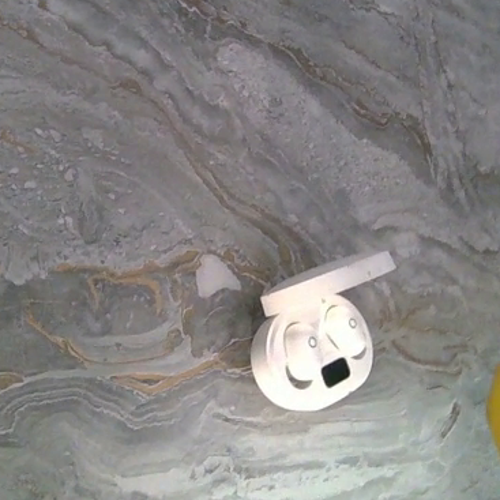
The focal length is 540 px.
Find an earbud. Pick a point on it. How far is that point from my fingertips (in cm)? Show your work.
Where the fingertips would meet: pixel (217, 396), depth ≈ 9.3 cm
Earbud: pixel (301, 341), depth ≈ 20.6 cm
Forward = object depth - fingertip depth = 20.6 - 9.3 = 11.3 cm
Right of the fingertips ≈ 3.4 cm
Down from the fingertips ≈ 2.1 cm
Total distance = sqrt(forward^2 + right^2 + down^2) = sqrt(11.3^2 + 3.4^2 + 2.1^2) = 12.0 cm
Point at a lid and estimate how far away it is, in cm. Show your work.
Position in the image: (341, 275)
Edges: (262, 304), (390, 256)
Size in pixels = sqrt((390 - 262)^2 + (304 - 256)^2) = 137 px
Actual size ≈ 5.2 cm
Depth = focal length * actual size / size in pixels = 540 * 5.2 / 137 = 20.5 cm
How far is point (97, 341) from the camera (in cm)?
18.7
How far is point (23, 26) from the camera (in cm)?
21.9
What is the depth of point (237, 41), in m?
0.288
